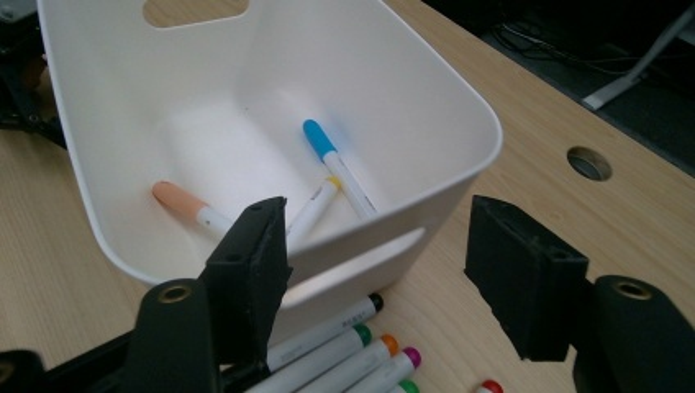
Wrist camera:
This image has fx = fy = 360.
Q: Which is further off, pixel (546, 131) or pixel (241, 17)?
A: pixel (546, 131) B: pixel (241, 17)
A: A: pixel (546, 131)
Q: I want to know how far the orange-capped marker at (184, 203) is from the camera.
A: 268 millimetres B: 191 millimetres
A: A: 268 millimetres
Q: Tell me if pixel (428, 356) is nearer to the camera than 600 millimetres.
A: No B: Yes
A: B: Yes
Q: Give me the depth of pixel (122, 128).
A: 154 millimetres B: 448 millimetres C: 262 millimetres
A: C: 262 millimetres
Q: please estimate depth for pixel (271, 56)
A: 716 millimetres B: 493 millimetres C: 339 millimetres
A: C: 339 millimetres
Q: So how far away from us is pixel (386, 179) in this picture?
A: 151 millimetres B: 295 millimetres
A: B: 295 millimetres
